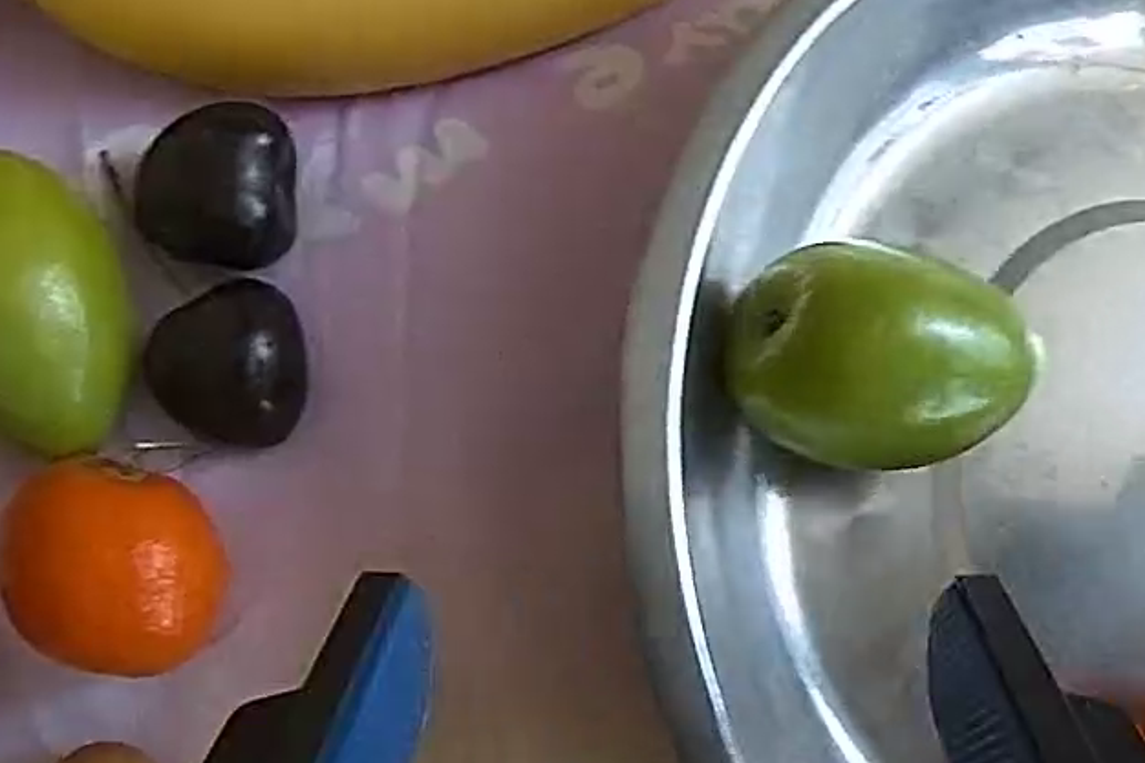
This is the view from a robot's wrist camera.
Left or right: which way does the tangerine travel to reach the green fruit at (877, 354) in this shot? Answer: right
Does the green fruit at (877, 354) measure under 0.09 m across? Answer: yep
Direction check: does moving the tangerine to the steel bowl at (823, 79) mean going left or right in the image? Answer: right
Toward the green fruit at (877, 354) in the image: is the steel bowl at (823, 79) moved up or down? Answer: down
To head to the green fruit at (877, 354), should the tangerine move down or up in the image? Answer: up
